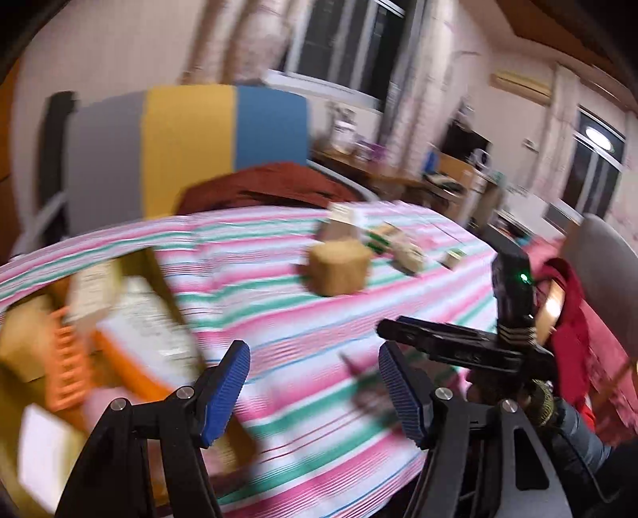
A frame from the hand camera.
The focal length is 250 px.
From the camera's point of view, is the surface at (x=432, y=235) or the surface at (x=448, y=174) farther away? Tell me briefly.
The more distant is the surface at (x=448, y=174).

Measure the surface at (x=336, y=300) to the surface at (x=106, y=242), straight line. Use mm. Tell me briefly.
Roughly 418 mm in a straight line.

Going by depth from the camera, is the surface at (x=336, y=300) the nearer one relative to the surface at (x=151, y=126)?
yep

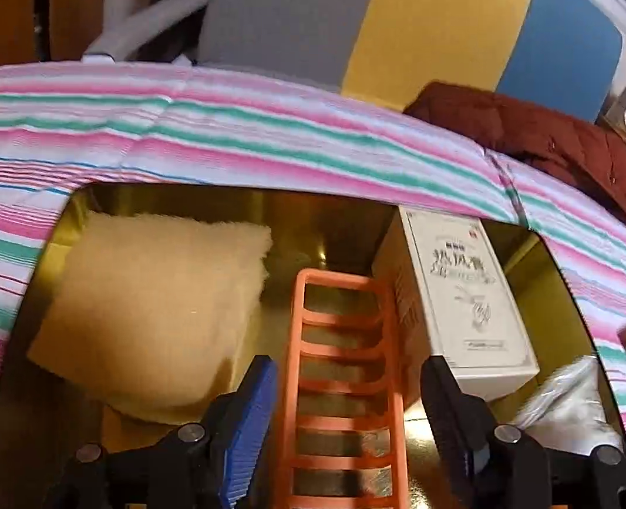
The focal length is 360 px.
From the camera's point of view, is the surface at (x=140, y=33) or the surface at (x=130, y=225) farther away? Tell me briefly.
The more distant is the surface at (x=140, y=33).

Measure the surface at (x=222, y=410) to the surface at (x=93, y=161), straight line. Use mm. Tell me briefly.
Roughly 228 mm in a straight line.

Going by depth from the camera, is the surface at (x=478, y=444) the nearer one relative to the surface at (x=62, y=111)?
yep

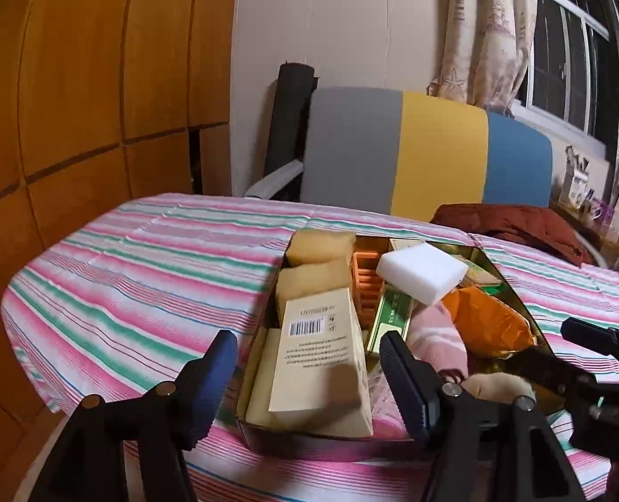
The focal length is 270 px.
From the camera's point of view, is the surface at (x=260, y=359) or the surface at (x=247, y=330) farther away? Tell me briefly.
The more distant is the surface at (x=247, y=330).

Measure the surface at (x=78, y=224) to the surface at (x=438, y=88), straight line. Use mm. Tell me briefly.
Roughly 1490 mm in a straight line.

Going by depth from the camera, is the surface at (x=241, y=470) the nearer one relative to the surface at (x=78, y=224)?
yep

